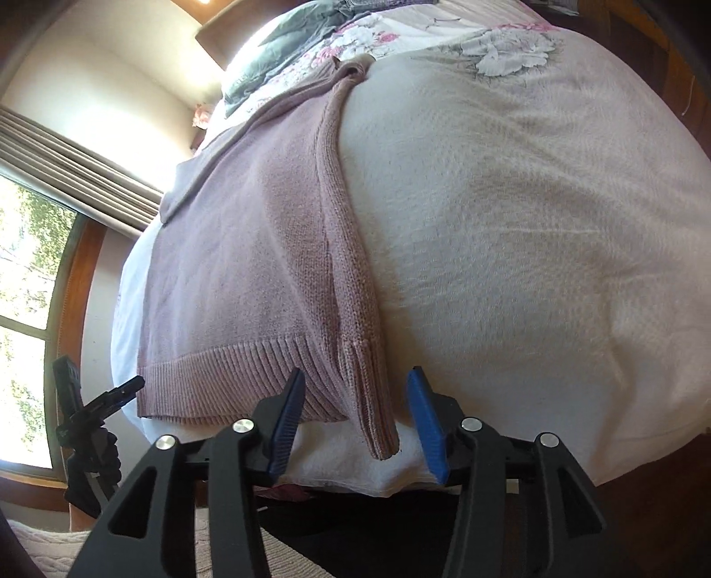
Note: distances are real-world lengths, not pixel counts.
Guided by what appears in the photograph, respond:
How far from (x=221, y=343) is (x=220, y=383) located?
1.73 inches

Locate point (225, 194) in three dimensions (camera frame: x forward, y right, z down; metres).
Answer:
(0.277, -0.154, -0.127)

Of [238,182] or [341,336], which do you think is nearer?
[341,336]

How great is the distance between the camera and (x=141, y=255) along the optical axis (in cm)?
56.2

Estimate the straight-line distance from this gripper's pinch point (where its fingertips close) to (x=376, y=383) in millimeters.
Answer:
12

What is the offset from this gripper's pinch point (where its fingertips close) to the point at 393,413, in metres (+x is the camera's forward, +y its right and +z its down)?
(0.011, 0.020, 0.025)

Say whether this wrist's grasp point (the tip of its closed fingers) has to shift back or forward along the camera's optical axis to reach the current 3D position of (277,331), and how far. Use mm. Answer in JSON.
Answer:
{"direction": "forward", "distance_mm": 45}

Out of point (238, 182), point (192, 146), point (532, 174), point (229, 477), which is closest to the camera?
point (229, 477)

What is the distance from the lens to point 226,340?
0.208m

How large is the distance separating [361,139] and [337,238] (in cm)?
8.4

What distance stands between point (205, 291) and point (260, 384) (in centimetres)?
11.8

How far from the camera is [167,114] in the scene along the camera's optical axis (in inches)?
50.83

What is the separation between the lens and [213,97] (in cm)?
142.8

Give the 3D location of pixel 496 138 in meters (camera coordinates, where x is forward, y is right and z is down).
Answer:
(0.146, 0.098, -0.114)

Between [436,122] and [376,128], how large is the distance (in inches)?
1.71

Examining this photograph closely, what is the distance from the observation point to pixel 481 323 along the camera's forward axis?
0.388ft

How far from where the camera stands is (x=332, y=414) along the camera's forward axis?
169 mm

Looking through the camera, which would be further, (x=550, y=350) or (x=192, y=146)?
(x=192, y=146)

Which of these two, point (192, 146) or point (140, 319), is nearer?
point (140, 319)

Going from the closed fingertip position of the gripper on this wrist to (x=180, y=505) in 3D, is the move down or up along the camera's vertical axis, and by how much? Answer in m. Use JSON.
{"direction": "down", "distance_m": 0.019}

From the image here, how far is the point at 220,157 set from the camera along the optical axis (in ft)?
1.069

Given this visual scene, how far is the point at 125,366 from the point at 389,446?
2.007ft

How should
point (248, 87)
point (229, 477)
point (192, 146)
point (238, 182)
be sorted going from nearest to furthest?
1. point (229, 477)
2. point (238, 182)
3. point (248, 87)
4. point (192, 146)

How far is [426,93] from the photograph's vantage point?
17.4 cm

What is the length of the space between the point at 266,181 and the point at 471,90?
0.696 feet

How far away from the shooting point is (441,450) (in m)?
0.071

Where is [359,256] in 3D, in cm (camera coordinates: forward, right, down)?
(14.4, 0.2, -2.4)
